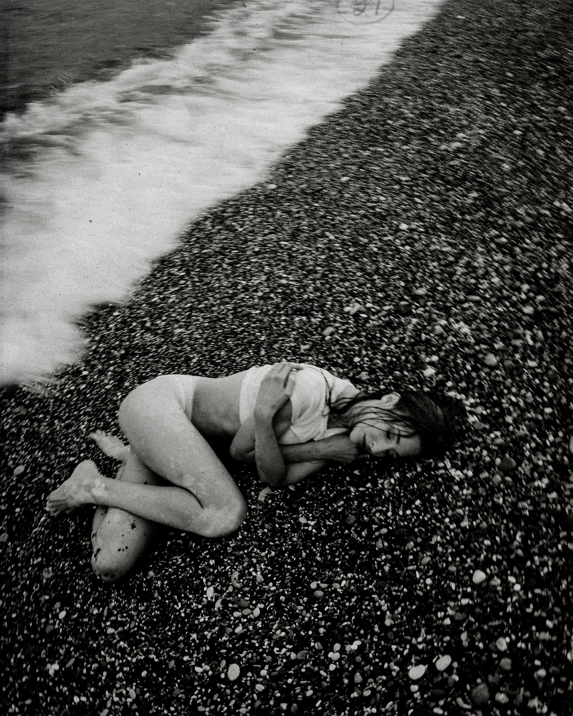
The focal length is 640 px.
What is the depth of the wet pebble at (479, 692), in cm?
141.8
